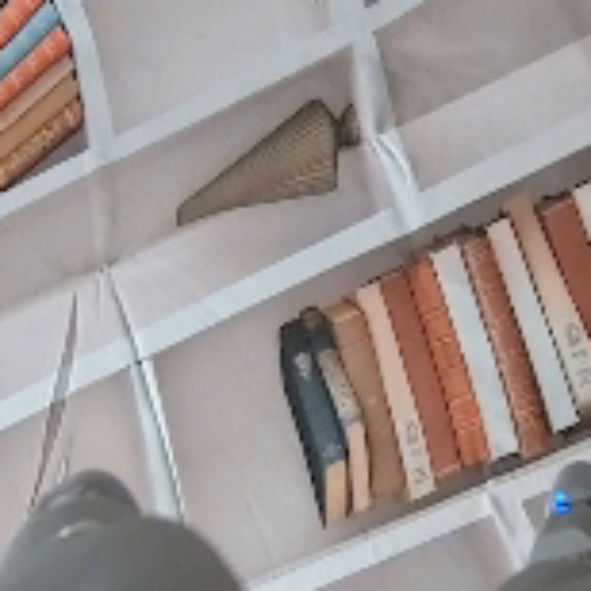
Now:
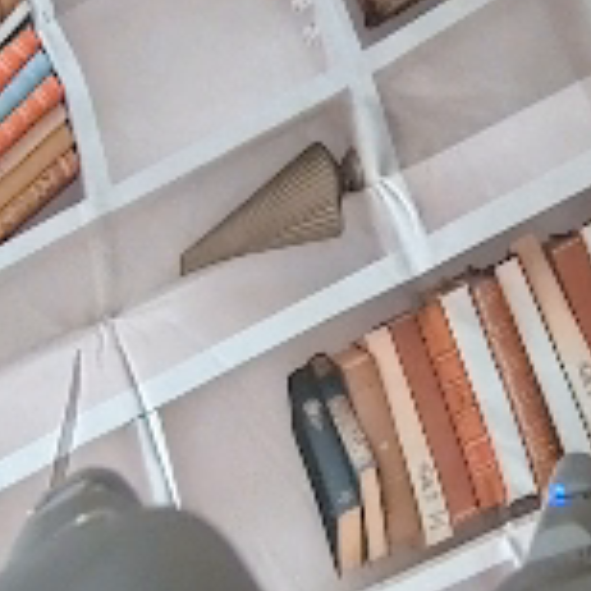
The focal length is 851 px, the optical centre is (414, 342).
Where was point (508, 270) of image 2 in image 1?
[500, 229]
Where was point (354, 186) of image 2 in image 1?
[351, 141]
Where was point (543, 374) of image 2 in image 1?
[530, 334]
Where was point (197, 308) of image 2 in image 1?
[193, 259]
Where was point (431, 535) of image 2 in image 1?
[415, 489]
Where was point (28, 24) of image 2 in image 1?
out of view
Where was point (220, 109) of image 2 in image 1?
[225, 66]
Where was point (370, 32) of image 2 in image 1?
out of view
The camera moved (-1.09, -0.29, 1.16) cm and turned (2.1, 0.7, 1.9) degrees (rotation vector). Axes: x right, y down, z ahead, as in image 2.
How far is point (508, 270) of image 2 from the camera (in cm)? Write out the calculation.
Same point in image 1: (500, 229)
Lens distortion: small, but non-square pixels can throw off triangulation
Depth ≈ 50.5 cm
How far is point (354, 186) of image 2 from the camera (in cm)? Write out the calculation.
Same point in image 1: (351, 141)
Lens distortion: small, but non-square pixels can throw off triangulation
Depth ≈ 53.8 cm
